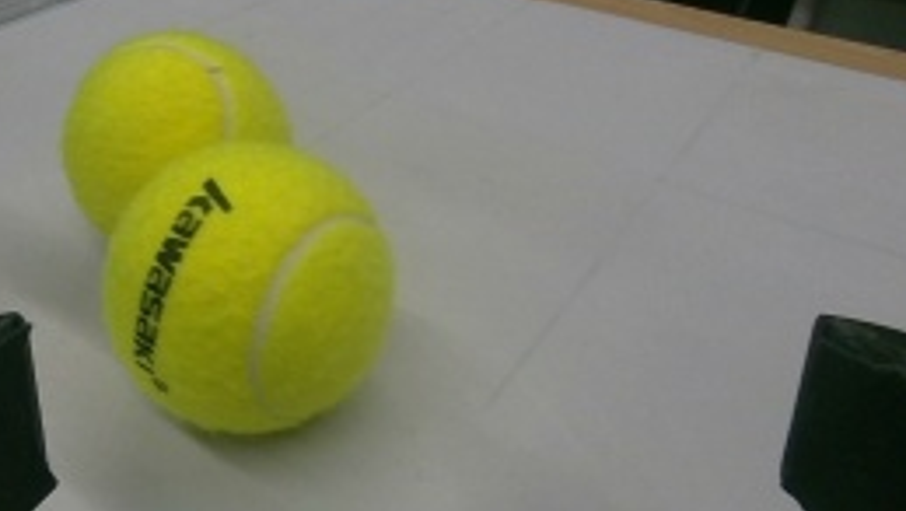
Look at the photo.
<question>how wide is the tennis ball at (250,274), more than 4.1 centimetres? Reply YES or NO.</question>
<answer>YES</answer>
